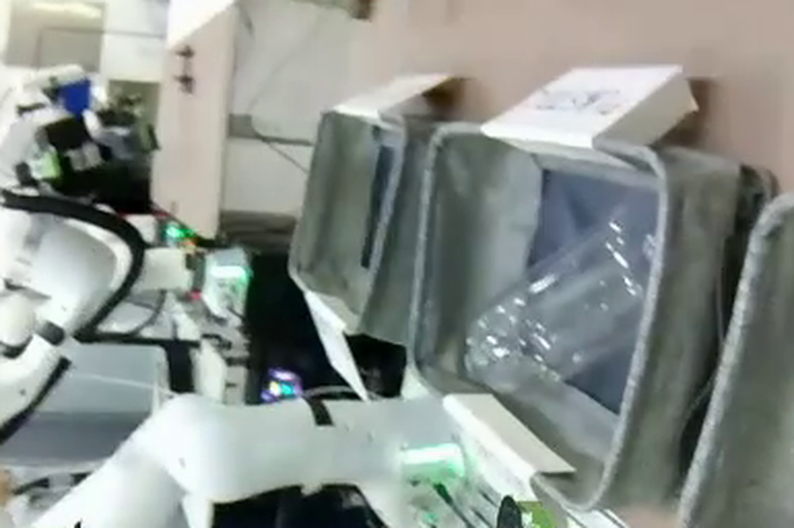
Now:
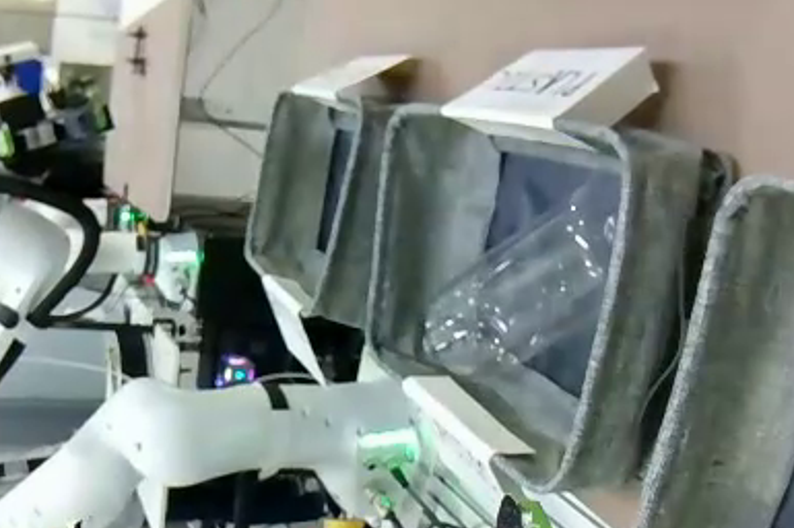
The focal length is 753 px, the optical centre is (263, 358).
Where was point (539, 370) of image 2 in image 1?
[580, 387]
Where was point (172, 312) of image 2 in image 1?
[219, 328]
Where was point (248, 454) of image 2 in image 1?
[291, 470]
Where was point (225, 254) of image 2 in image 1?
[273, 270]
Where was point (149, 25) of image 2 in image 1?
[196, 44]
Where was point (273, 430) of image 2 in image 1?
[316, 445]
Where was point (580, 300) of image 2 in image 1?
[621, 317]
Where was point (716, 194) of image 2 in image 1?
[754, 212]
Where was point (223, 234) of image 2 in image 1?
[271, 250]
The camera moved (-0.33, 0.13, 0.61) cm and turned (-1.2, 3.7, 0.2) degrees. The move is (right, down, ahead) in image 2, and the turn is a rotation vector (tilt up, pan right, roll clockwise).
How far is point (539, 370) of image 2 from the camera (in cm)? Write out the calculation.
In image 1: (580, 387)
Lens distortion: too large to triangulate
Depth by eye ≈ 56.4 cm
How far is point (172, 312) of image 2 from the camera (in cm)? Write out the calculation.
In image 1: (219, 328)
Lens distortion: small
Corrected for the turn = (219, 328) rotated by (1.2, -3.7, -0.2) degrees = (170, 312)
Disparity in x = 170 - 172 = -2 px, too small to triangulate
Depth by eye ≈ 224.8 cm
